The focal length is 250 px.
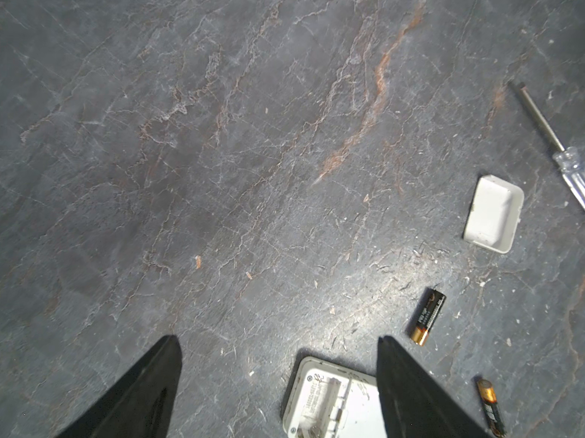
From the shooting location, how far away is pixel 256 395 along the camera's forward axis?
0.197 m

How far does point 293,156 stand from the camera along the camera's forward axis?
199 millimetres

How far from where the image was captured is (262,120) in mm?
194

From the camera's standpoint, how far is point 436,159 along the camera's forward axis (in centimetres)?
22.3

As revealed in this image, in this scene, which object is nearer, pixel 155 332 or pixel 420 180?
pixel 155 332

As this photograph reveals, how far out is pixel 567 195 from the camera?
25.1 cm

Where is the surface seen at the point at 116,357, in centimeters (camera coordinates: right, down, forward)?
(-12.7, 9.3, 17.6)

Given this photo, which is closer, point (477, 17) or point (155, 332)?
point (155, 332)

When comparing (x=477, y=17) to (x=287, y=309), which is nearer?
(x=287, y=309)

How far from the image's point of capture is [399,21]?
215 mm

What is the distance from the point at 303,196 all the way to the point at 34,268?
19.9 cm

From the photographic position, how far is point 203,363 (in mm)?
188

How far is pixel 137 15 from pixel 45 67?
0.242ft

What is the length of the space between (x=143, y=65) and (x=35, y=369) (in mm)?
216

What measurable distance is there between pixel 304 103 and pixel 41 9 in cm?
19.9

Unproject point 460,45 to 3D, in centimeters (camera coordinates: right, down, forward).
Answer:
(14.8, -14.4, 22.7)

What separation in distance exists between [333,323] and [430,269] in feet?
0.310

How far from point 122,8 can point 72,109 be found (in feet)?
0.260

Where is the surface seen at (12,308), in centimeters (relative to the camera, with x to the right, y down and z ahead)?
(-19.3, 5.8, 16.2)

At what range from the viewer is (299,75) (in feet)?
0.652

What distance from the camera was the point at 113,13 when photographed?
171 millimetres
